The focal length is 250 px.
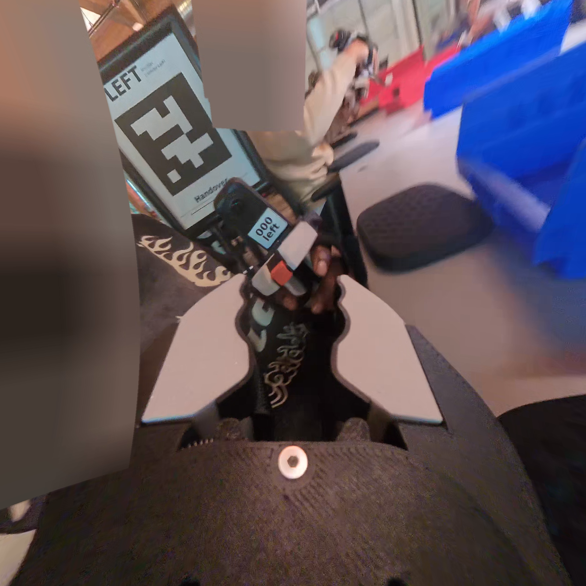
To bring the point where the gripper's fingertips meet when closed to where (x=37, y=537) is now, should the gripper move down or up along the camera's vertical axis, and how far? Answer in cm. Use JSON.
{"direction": "down", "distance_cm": 5.1}

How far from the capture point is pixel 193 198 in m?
0.519

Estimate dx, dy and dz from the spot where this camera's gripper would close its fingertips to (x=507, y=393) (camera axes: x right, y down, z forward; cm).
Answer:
(12.7, 6.8, 0.1)

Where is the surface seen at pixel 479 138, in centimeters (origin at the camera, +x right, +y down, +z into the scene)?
(21.2, -17.5, 27.9)

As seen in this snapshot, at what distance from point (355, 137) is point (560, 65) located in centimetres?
108.4

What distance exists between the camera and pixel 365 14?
4315mm

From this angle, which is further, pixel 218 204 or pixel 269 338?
pixel 269 338

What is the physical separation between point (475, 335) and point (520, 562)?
17.2 centimetres

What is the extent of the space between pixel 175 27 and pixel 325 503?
24.83 inches

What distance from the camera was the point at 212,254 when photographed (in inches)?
14.67

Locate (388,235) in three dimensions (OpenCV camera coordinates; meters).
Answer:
(0.117, -0.070, 0.300)

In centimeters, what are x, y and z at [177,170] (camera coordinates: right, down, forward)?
(-23.2, -24.6, 49.5)

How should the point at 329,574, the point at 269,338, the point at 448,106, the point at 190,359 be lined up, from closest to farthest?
the point at 329,574 → the point at 190,359 → the point at 269,338 → the point at 448,106

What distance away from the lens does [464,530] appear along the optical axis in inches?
1.63

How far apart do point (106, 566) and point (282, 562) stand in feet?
0.088

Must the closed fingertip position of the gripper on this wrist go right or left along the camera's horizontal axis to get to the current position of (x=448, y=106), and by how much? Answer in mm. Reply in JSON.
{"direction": "right", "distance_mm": 447}

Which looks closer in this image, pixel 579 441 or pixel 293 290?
pixel 579 441

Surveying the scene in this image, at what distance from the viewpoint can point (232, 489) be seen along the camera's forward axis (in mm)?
46

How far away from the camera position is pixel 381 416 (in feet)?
0.207

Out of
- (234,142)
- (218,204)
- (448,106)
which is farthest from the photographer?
(448,106)

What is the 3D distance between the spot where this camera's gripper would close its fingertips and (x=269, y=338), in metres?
0.168

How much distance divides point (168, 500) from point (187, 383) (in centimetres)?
2.9

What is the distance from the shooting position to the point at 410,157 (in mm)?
549

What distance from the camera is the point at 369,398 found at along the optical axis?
0.218ft

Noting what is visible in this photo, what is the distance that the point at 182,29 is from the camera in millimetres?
408

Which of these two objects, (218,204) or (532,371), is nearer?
(532,371)

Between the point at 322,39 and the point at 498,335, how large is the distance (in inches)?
237.25
